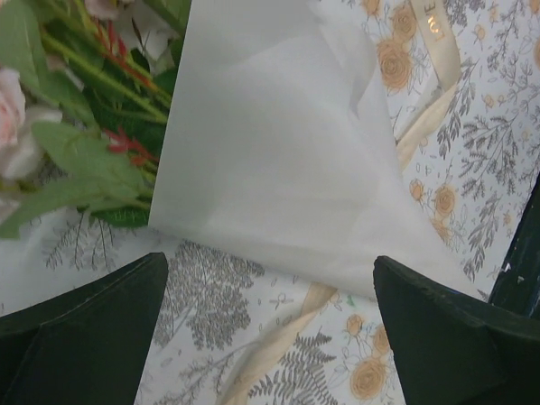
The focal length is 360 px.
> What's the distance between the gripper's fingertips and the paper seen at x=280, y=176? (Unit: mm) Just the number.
60
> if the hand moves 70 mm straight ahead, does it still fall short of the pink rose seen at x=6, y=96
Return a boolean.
False
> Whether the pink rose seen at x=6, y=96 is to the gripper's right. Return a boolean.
False
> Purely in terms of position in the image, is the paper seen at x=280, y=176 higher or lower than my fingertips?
Higher
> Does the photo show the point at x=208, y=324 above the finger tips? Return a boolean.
False
